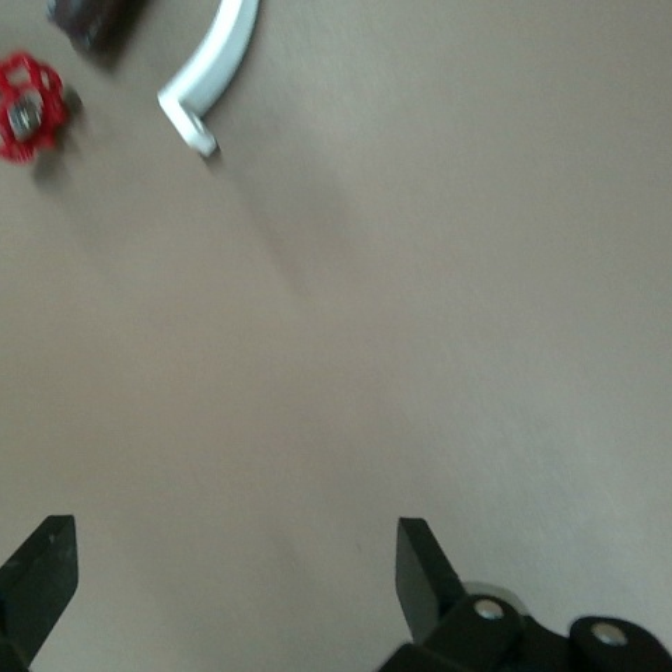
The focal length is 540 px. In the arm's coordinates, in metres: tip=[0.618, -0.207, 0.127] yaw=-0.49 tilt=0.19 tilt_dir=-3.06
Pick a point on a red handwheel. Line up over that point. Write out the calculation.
Red handwheel: at (16, 104)
Going straight down, the gripper lands at: (290, 410)
Error right in the picture: about -0.119 m
Error up in the picture: about 0.155 m
Picture right, in the arm's axes = (cos(yaw), sin(yaw)) = (cos(-0.49), sin(-0.49)) = (0.882, -0.471)
Picture up, in the arm's axes = (-sin(yaw), cos(yaw)) = (0.471, 0.882)
Move = error right * picture right + error up * picture up = -0.119 * (0.882, -0.471) + 0.155 * (0.471, 0.882) = (-0.032, 0.193) m
Goal = tip + move = (0.618, -0.207) + (-0.032, 0.193) = (0.586, -0.014) m
Distance to move = sqrt((-0.032)^2 + 0.193^2) = 0.196 m
Lined up to begin with (within 0.02 m)? 0.196 >= 0.02, so no
